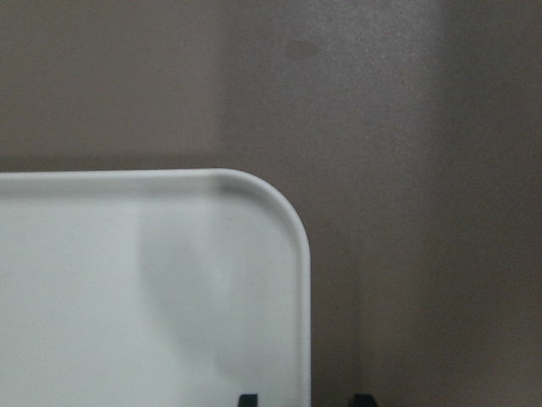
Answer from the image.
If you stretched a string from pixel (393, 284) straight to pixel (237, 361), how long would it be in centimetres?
The 3D distance between pixel (393, 284) and pixel (237, 361) comes to 7.1 cm.
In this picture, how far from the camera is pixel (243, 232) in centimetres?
From the look of it, pixel (243, 232) is 16.3 cm from the camera.
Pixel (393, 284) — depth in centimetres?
From the lens, pixel (393, 284) is about 15.8 cm away.
